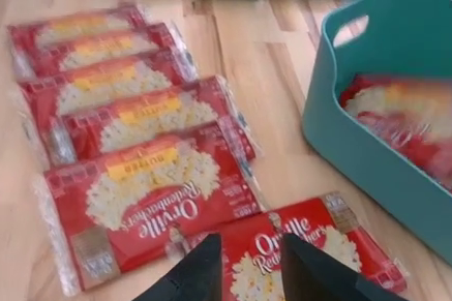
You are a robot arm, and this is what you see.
If you had to point to where the basket at [426, 37] isn't, would you point right or left of centre? left
Measuring x from the photo's centre, increasing to the left, is the basket at [426, 37]'s horizontal error positive or negative? negative
